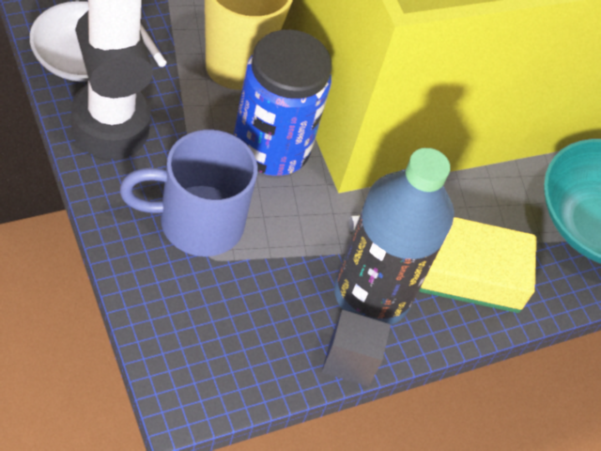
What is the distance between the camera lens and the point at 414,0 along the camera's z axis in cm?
116.6

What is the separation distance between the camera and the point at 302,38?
0.94 meters

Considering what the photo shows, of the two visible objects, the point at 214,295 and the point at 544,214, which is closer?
the point at 214,295

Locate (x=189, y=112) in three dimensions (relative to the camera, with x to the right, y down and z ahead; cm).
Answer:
(-10.4, -10.6, 103.7)

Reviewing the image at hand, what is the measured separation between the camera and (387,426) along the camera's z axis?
6.151ft

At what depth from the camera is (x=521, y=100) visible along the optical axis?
98.4 cm

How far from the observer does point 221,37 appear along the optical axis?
99.9cm

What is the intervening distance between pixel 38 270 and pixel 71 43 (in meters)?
0.94

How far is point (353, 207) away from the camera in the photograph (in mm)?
1009

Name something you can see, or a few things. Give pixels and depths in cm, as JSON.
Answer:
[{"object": "sponge", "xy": [484, 266], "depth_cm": 95.0}, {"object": "bottle", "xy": [396, 240], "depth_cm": 83.6}]

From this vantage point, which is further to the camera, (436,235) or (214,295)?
(214,295)

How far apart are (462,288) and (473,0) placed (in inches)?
14.71

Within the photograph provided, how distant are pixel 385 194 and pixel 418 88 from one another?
12.2 centimetres

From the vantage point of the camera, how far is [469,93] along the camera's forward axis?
0.95 metres

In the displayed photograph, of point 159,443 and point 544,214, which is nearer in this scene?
point 159,443

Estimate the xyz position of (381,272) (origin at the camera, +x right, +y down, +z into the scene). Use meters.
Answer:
(0.064, 0.037, 0.874)

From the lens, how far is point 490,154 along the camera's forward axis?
1.05 meters

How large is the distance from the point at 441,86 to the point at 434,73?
0.076 feet
